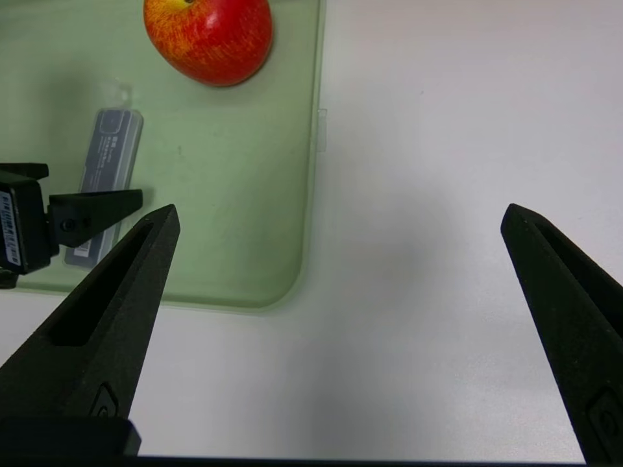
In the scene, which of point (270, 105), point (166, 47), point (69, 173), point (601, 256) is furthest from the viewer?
point (69, 173)

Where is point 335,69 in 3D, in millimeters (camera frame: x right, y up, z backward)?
(17, 115, -294)

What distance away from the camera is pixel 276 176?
290mm

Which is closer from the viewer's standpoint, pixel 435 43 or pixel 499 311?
pixel 499 311

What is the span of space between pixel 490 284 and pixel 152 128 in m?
0.27

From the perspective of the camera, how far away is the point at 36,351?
69mm

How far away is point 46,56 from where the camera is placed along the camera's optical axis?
37.1 centimetres

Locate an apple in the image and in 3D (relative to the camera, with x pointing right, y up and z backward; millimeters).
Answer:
(208, 36), at (-61, 117, -250)

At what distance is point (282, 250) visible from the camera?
280 millimetres

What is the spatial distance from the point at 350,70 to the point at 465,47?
7.5 cm

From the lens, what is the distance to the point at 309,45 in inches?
11.85

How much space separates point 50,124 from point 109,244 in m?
0.14

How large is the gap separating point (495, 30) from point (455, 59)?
1.18 inches

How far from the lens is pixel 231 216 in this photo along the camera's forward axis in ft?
0.96

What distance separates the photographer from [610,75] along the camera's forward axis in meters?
0.25

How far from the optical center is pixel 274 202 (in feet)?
0.94

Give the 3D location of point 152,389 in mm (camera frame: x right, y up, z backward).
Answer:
(-111, -108, -288)

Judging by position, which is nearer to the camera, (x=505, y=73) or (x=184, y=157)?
(x=505, y=73)
